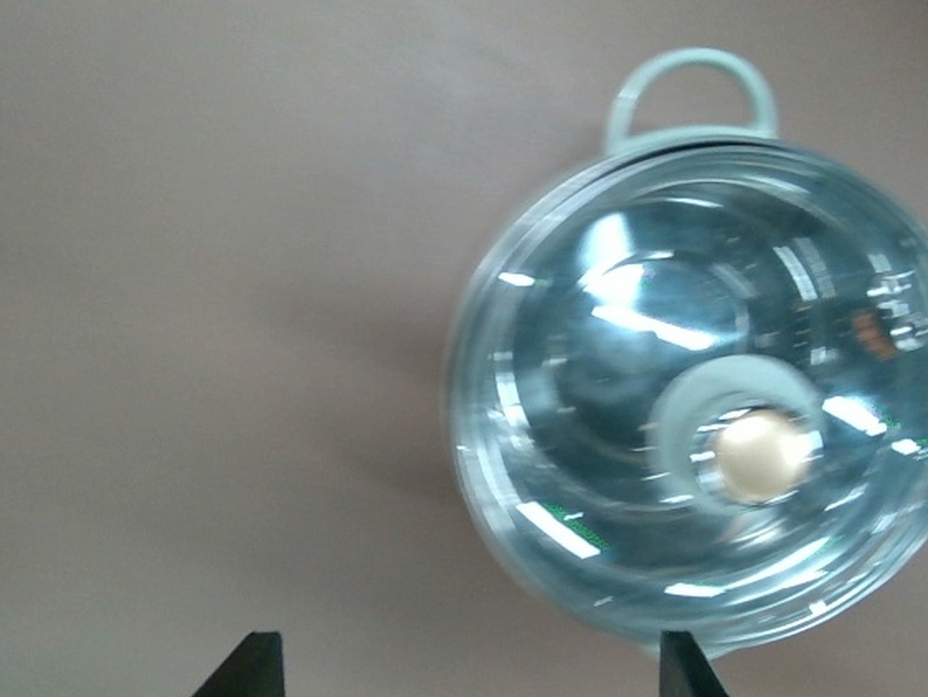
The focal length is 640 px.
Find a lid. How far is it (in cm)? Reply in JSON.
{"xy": [608, 380], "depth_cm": 39.4}
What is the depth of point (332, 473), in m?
0.451
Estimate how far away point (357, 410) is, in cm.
43.8
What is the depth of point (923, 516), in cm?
32.5
